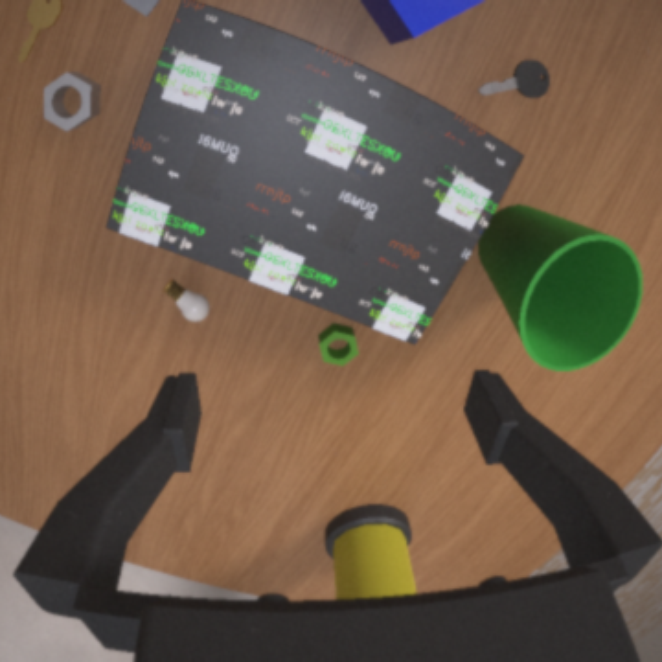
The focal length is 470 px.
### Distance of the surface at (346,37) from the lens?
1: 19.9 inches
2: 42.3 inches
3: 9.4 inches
3

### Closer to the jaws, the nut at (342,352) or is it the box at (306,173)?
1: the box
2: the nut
1

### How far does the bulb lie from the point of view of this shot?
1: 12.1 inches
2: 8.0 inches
1

